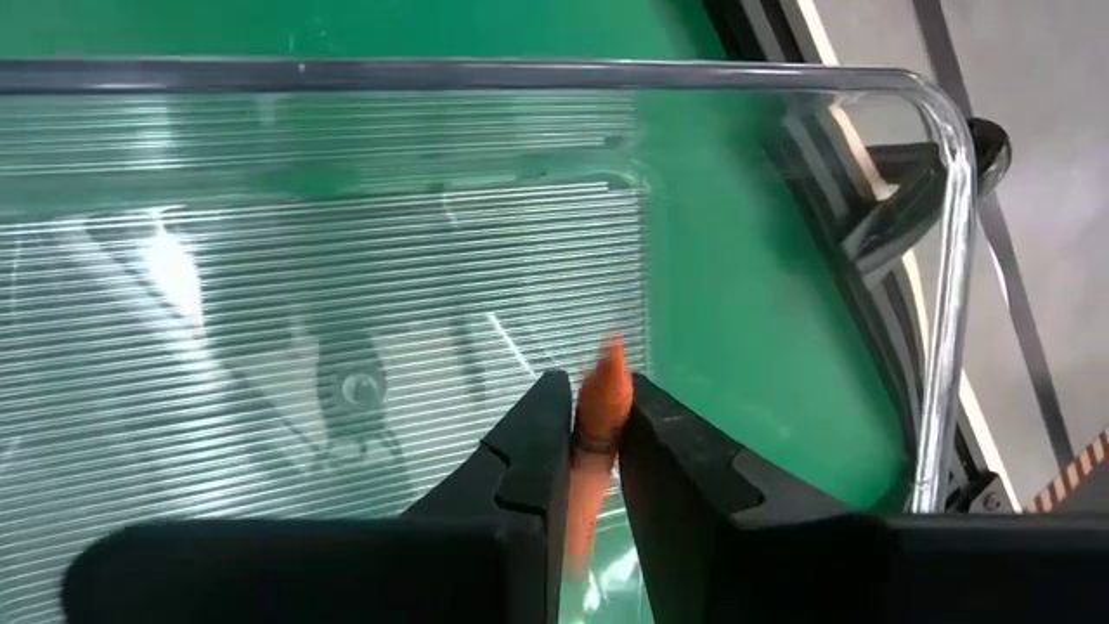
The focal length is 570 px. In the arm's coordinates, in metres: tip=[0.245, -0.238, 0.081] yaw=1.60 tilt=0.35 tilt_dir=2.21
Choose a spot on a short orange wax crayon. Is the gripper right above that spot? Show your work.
Short orange wax crayon: pixel (596, 416)
Where the gripper would land: (508, 321)
Gap right in the picture ≈ -0.007 m, after correcting for the viewing angle (in raw pixels, the point is right of the landing spot)
Gap up in the picture ≈ 0.003 m
Picture right, in the arm's axes = (cos(yaw), sin(yaw)) = (cos(1.60), sin(1.60)) = (-0.029, 1.000)
Picture up, in the arm's axes = (-sin(yaw), cos(yaw)) = (-1.000, -0.029)
Move = gap right * picture right + gap up * picture up = -0.007 * (-0.029, 1.000) + 0.003 * (-1.000, -0.029) = (-0.003, -0.007) m
Goal = tip + move = (0.245, -0.238) + (-0.003, -0.007) = (0.242, -0.245) m
Distance to move = sqrt((-0.003)^2 + (-0.007)^2) = 0.008 m
Lined up (within 0.02 m)? 0.008 < 0.02, so yes
